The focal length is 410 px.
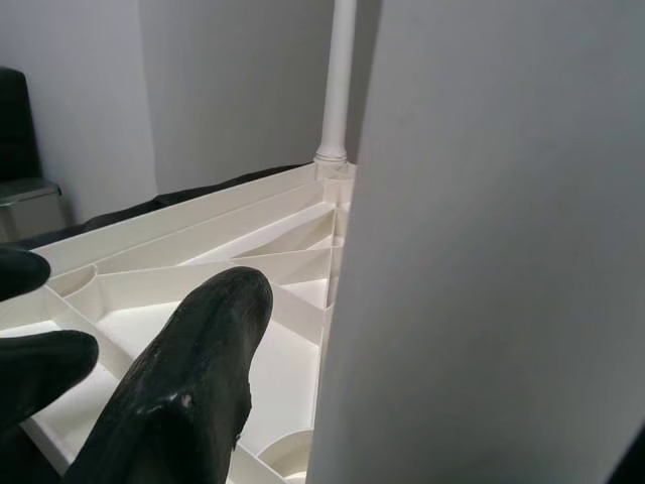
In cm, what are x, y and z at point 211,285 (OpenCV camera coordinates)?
(-2.3, 1.0, 8.2)

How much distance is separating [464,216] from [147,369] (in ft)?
0.186

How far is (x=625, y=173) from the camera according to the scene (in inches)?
2.33

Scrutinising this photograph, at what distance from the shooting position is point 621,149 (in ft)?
0.209

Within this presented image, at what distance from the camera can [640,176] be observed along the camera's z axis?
61 mm

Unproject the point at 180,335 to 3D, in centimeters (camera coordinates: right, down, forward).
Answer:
(-2.3, 1.6, 6.6)

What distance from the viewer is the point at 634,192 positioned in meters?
0.059

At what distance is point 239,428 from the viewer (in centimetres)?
7.7

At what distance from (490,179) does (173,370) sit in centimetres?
5.9

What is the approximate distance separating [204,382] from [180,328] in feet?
0.035

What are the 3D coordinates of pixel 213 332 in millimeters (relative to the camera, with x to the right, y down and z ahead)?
(-19, 16, 69)

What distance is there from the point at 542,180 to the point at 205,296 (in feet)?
0.203

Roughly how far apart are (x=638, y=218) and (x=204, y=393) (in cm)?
6.9

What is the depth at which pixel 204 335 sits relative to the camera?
6.7 centimetres

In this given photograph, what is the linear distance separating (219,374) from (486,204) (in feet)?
0.172

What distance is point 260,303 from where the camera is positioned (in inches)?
3.42

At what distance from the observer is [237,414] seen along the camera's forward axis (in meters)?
0.073

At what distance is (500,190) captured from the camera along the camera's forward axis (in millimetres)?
68
